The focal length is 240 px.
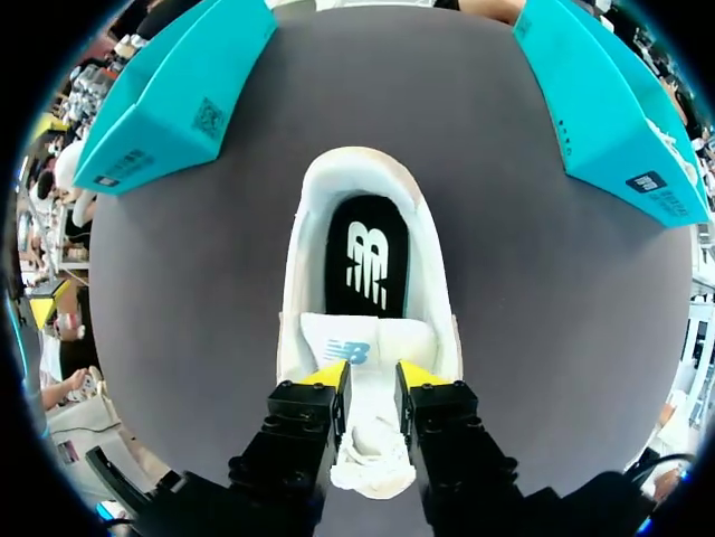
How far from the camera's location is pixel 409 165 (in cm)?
19.9

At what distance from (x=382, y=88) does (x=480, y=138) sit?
0.118m

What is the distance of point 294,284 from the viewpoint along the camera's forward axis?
12.2 cm

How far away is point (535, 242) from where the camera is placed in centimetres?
19.1

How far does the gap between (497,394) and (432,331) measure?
16.3 cm

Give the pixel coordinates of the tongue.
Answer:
(363, 349)

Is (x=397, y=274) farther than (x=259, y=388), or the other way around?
(x=259, y=388)

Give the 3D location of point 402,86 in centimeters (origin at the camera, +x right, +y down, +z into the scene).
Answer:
(3.2, -20.7, 19.6)

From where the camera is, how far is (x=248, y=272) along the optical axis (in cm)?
21.4

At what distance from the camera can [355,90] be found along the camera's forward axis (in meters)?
0.200

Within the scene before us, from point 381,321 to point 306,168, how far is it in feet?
0.577

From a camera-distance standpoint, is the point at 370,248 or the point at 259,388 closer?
the point at 370,248

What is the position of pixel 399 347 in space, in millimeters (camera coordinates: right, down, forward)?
(12, 33, 103)

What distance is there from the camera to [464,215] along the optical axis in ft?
0.644

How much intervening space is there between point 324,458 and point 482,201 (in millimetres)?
219

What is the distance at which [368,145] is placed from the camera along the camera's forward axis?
0.201 meters

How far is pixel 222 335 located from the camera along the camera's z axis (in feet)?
0.717

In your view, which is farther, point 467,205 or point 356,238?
point 467,205
